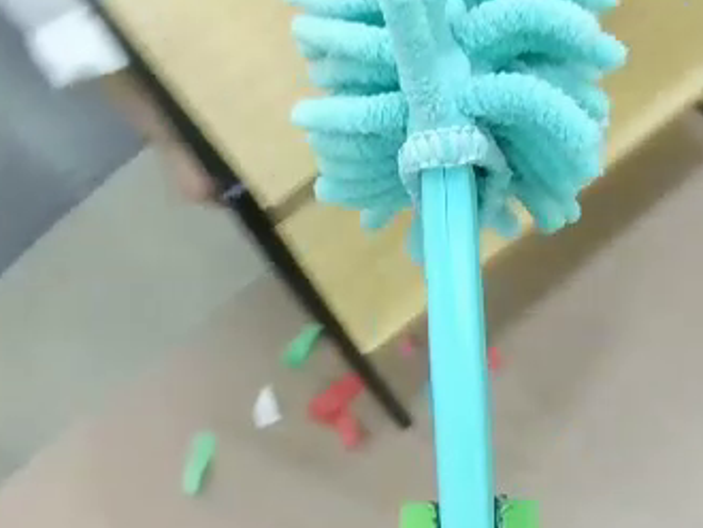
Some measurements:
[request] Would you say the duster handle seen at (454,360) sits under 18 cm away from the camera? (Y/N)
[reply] Y
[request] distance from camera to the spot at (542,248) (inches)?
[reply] 25.6 in
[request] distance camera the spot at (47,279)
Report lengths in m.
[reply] 1.906 m
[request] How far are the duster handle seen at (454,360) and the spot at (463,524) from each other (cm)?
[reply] 2.7 cm
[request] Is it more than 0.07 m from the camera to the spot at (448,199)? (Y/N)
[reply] Y
